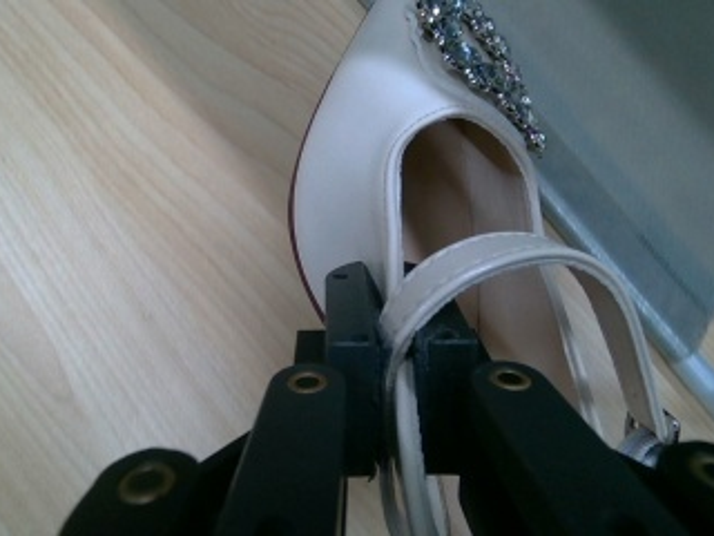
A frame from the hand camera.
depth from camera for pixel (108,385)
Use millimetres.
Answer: 170 mm
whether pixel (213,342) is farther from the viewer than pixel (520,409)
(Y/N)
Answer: Y
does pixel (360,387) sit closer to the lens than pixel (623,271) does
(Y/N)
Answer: Y
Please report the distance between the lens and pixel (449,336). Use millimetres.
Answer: 81 mm
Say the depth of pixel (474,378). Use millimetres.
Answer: 71 mm
